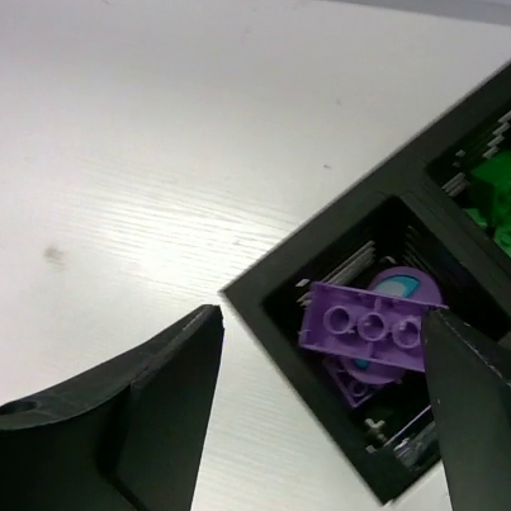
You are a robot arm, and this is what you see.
Which half of the picture would contain the dark green lego at [502, 179], left or right, after a flip that keeps the top and bottom edges where they are? Format: JSON
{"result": "left"}
To put the dark green lego at [502, 179] on the opposite side of the purple lego at [367, 327] in the camera's view, should it be moved left or right? Format: JSON
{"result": "left"}
Counting pixel rows from the top of the image, which of the purple lego at [367, 327] or the dark green lego at [502, 179] has the higher row index? Format: JSON
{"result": "the purple lego"}
